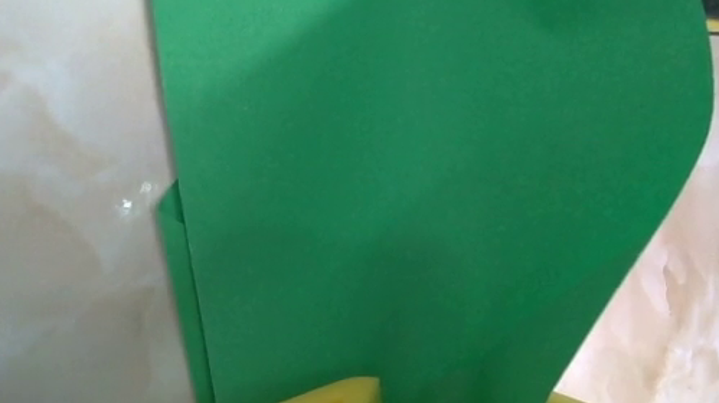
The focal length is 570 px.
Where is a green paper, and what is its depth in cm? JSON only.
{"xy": [438, 88], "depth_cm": 9.3}
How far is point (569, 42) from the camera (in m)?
0.081
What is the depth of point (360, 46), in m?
0.098
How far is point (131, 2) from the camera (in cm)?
8.4
